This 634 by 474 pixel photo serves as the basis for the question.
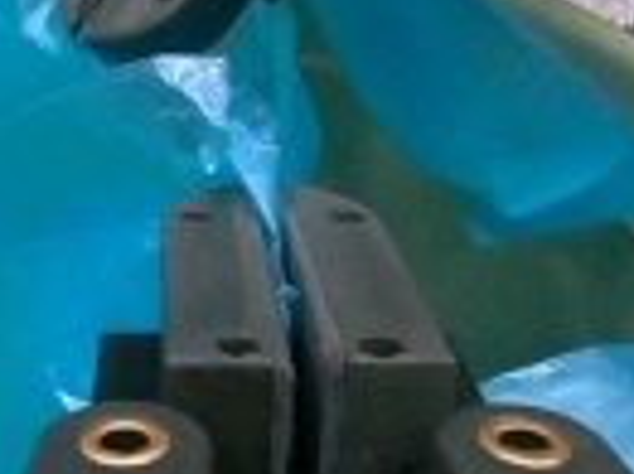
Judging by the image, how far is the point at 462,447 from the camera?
73 mm

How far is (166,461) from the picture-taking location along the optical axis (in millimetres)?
69

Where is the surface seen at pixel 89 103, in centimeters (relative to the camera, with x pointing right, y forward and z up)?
(-3.1, 14.0, 1.8)

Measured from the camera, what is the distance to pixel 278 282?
0.309ft

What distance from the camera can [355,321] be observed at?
0.276ft

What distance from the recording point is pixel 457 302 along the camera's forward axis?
0.808ft

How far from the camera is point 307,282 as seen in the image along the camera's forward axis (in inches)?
3.66

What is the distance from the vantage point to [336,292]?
0.089 metres

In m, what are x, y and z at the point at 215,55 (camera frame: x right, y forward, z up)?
(-0.013, 0.135, 0.023)

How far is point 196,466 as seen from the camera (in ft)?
0.226

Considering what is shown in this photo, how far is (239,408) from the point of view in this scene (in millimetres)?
79
